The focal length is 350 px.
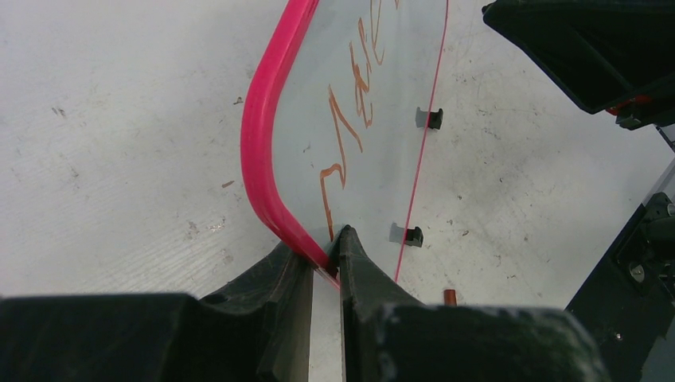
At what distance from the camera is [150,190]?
1.008 ft

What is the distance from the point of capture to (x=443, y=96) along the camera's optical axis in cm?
46.4

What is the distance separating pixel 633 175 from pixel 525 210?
0.268 m

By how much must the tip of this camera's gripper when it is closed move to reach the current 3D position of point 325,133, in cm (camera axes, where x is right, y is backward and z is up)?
(0.2, 3.1, 3.8)

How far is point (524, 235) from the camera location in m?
0.444

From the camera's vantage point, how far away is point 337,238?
0.138 m

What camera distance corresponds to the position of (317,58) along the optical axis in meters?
0.104

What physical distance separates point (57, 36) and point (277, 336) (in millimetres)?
394

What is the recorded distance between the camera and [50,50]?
1.022 feet

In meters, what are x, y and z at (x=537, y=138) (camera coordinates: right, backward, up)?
(0.300, -0.507, 0.084)

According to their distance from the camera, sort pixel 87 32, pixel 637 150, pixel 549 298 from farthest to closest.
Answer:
pixel 637 150 > pixel 549 298 > pixel 87 32

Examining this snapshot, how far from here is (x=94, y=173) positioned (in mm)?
295

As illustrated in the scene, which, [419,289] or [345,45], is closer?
[345,45]

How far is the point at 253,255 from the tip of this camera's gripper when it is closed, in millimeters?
190

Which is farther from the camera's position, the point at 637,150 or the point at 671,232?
the point at 637,150

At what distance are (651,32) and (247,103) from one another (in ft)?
0.596

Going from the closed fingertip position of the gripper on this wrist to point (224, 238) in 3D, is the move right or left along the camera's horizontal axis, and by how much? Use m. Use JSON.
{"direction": "left", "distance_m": 0.097}

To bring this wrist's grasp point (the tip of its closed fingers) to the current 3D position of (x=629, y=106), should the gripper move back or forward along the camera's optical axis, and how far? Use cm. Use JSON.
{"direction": "forward", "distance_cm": 2.7}

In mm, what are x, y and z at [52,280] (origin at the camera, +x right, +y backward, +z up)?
(-220, -264, -66)

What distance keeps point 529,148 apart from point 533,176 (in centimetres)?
4.3

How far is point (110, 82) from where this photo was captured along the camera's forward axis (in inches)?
12.65

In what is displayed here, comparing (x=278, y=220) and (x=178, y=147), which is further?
(x=178, y=147)

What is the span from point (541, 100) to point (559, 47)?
1.391 ft

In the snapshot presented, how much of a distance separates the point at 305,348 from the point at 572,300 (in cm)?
45.9

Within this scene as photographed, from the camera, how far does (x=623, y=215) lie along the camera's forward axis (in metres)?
0.527

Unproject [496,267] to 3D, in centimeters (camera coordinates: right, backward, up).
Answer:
(19.4, -41.4, -8.7)

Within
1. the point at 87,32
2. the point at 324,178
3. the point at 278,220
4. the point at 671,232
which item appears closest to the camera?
the point at 278,220
